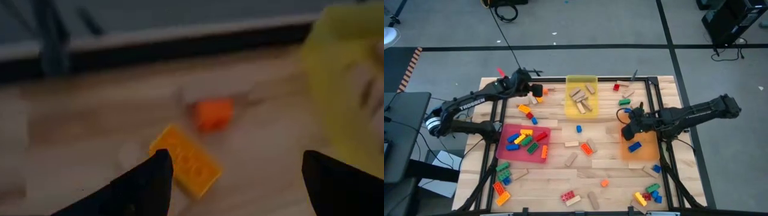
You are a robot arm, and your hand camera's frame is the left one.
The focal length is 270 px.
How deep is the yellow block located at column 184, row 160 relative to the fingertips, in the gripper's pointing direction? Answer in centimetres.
The axial distance from the jaws to the yellow block located at column 184, row 160 is 11.7 centimetres.
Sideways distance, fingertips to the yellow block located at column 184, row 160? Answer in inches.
The lateral shift required before the jaws line up with the yellow block located at column 184, row 160 is 1.6 inches to the left.
